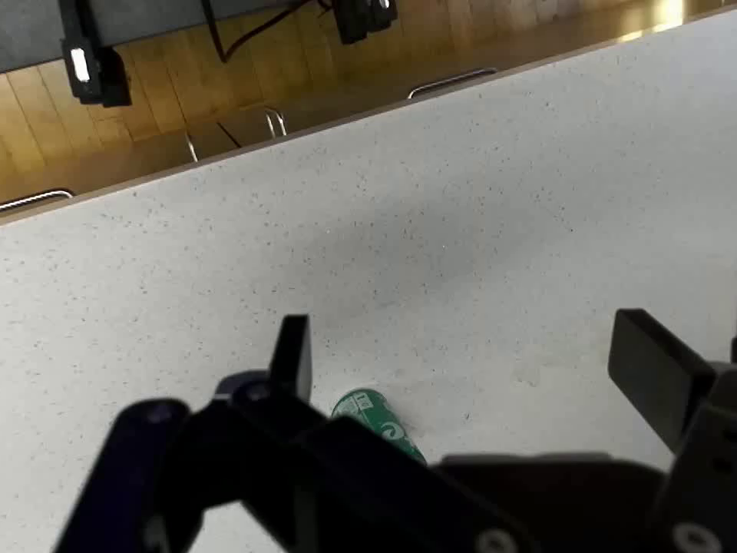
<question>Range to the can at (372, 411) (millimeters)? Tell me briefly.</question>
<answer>About 479 mm from the camera.</answer>
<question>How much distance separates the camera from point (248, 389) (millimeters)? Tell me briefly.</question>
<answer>Looks like 114 mm.</answer>
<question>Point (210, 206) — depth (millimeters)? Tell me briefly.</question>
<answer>Looks like 422 mm.</answer>
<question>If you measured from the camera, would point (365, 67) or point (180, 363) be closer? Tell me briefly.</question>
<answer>Going with point (180, 363).</answer>
